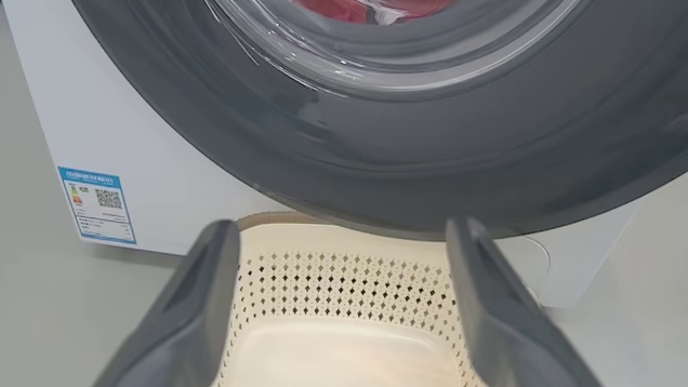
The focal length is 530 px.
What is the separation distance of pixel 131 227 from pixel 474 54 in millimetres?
371

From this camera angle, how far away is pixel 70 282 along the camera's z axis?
1.757 feet

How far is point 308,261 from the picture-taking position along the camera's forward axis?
52.4 cm

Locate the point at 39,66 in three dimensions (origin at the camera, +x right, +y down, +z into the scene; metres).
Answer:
(-0.242, -0.101, 0.413)

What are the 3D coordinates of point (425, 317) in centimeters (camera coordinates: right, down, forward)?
(8.1, 12.4, 53.3)

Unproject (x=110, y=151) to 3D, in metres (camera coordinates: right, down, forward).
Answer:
(-0.210, -0.037, 0.474)

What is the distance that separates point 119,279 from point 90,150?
0.494 feet

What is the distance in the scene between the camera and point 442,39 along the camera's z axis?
402mm

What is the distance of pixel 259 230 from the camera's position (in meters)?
0.499

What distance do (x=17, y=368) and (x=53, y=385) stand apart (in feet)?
0.120

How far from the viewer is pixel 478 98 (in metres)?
0.374

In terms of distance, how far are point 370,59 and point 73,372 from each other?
14.93 inches

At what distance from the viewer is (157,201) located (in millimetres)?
511

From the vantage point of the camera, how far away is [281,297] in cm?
54.9

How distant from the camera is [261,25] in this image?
1.260 ft

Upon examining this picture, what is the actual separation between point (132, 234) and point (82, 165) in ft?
0.302

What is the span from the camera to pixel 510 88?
0.370 m

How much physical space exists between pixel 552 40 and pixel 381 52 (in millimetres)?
123
